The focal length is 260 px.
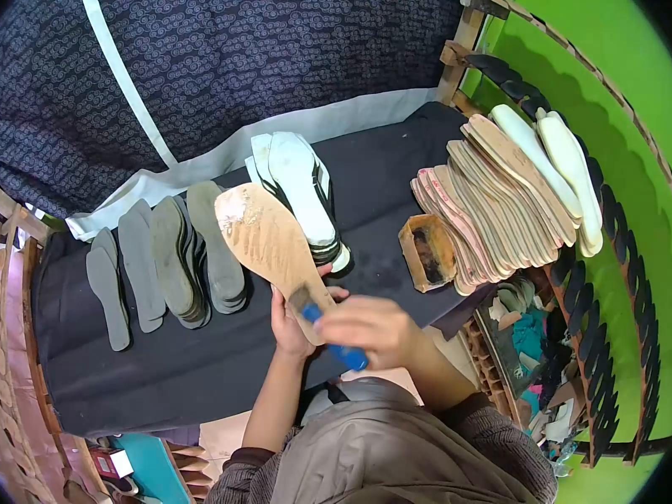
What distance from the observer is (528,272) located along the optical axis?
76.3 cm

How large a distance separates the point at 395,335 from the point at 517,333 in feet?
2.469

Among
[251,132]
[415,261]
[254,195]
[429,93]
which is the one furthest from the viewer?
[429,93]

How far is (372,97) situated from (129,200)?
2.750 ft

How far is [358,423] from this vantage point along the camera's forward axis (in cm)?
25.3

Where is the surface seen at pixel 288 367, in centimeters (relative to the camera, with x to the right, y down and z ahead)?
(-6.5, 16.0, 32.7)

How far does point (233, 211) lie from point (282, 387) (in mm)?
250

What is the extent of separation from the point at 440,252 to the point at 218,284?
391 mm

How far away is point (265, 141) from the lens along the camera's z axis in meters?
0.467

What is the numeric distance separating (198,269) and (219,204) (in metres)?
0.187

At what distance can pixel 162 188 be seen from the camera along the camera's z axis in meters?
0.613

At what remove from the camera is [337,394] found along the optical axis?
1.382 ft

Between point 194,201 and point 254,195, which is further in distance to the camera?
point 194,201

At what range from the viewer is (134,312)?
1.297ft

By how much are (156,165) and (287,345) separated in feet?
1.841

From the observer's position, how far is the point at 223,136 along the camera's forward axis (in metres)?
0.585

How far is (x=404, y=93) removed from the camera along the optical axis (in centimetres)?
78.0

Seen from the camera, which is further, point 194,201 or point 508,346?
point 508,346

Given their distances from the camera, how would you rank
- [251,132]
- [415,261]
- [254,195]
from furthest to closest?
[251,132] → [415,261] → [254,195]

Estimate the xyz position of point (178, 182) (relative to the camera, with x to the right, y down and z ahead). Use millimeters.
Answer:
(-446, -199, 616)

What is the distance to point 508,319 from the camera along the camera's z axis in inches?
27.02

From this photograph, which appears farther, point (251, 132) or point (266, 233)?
point (251, 132)

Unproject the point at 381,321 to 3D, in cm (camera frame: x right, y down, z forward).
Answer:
(3.9, 5.9, 21.4)
